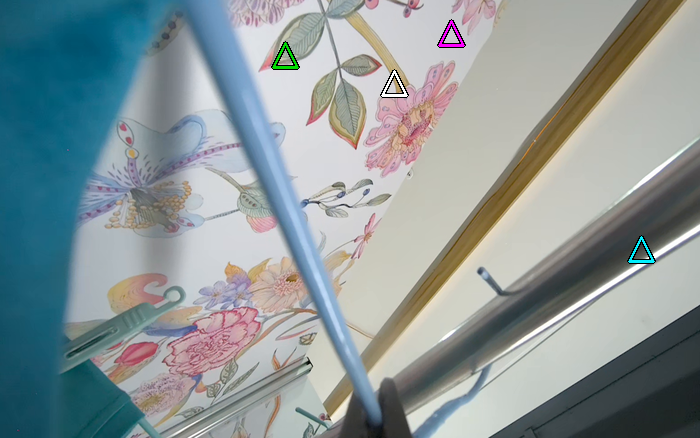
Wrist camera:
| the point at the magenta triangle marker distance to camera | 14 inches |
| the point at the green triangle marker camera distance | 10 inches |
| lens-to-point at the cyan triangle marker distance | 4 inches |
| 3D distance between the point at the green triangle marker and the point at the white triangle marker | 6 inches |
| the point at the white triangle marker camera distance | 14 inches |
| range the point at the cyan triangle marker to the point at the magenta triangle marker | 13 inches |
